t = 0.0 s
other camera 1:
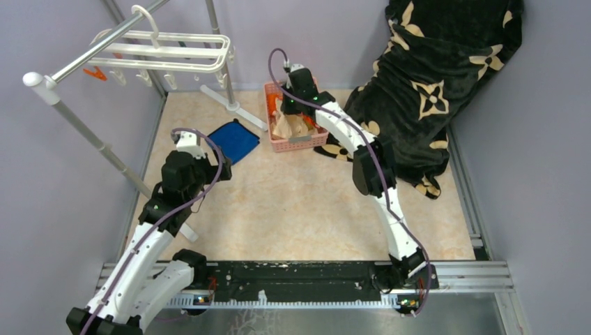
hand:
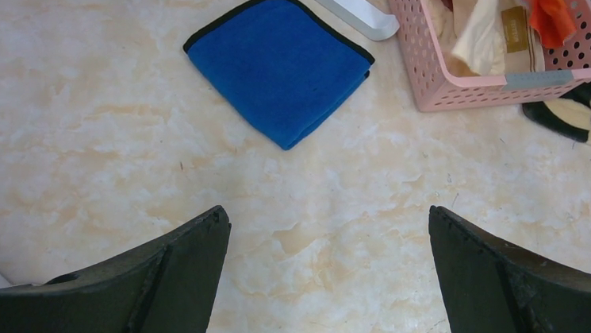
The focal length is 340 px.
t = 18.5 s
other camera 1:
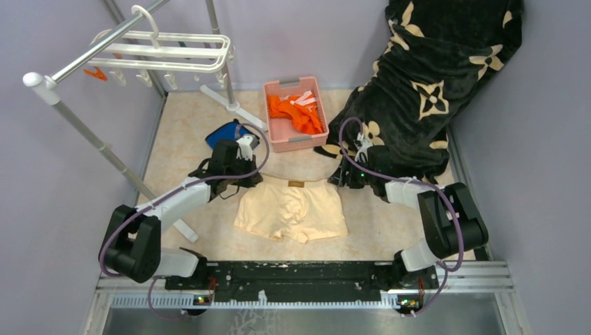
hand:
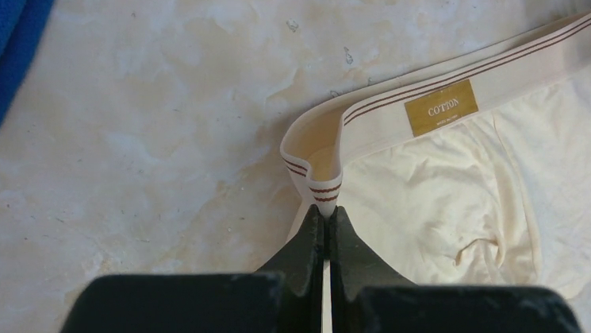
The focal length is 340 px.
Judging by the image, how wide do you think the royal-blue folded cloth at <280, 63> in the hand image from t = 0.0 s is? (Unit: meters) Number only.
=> 0.163
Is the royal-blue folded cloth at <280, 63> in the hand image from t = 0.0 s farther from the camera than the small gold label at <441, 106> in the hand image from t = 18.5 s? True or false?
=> true
